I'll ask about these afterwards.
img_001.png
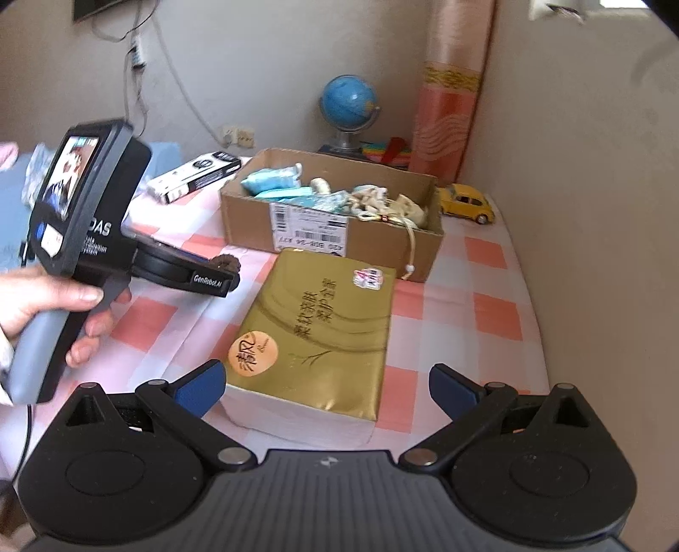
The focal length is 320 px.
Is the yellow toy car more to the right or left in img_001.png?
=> Right
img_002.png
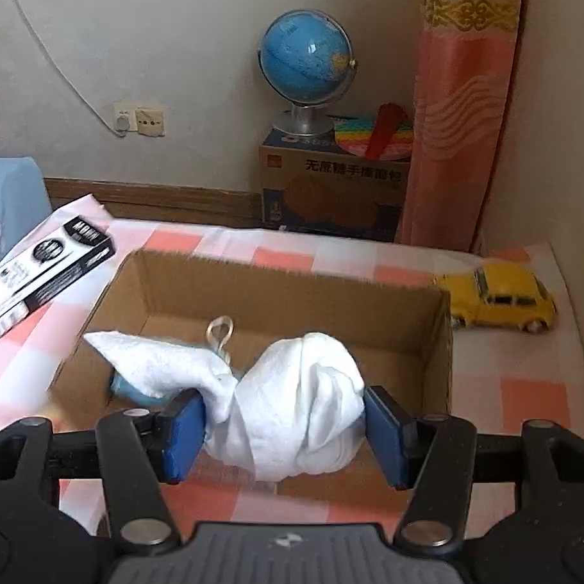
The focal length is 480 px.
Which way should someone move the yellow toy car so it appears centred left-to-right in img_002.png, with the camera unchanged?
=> Left
